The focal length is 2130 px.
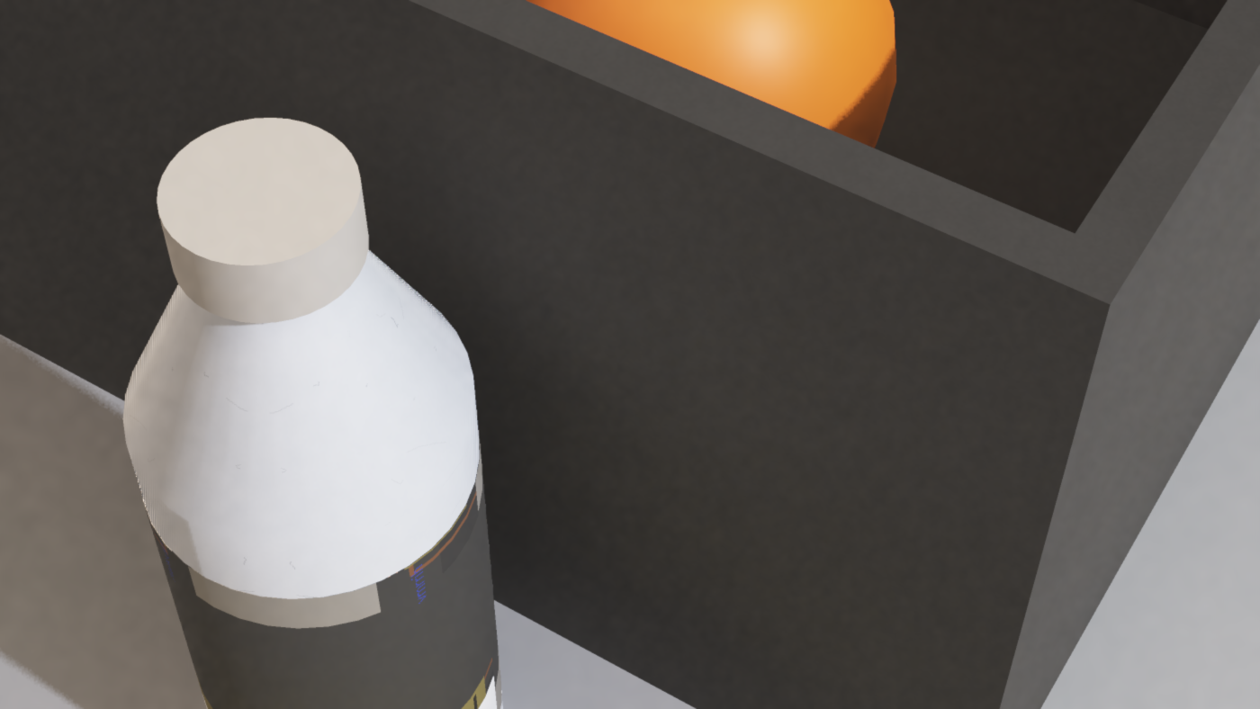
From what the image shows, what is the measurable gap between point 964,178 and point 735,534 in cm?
18.0

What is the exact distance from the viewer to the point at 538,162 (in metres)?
0.346

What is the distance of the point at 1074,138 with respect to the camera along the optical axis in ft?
1.806

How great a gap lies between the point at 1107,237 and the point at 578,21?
12.2 cm

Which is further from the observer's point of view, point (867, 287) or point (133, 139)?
point (133, 139)

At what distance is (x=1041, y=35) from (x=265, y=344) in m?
0.314

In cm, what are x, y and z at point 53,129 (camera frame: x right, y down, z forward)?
(-11.6, -4.5, 42.8)

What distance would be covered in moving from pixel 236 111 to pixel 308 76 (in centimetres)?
2.6

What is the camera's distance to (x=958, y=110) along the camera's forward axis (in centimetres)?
55.7

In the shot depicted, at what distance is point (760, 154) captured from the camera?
31.5cm

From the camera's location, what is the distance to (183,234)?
310 millimetres

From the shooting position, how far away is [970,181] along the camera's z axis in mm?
541

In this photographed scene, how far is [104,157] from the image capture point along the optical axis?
16.69 inches

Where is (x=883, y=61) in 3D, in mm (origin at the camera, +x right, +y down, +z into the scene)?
(48, -55, 403)

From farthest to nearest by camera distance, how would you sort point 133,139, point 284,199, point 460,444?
1. point 133,139
2. point 460,444
3. point 284,199

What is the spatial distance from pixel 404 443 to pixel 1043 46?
11.49 inches

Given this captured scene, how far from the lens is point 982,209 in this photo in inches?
12.11

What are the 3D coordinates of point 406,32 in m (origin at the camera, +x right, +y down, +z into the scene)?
(-0.036, -0.052, 0.342)

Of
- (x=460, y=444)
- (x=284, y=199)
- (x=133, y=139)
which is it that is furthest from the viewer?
(x=133, y=139)

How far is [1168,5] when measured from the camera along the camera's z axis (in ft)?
1.897

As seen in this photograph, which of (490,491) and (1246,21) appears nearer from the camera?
(1246,21)

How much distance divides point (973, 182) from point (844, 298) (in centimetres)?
22.3

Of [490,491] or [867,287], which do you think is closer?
[867,287]
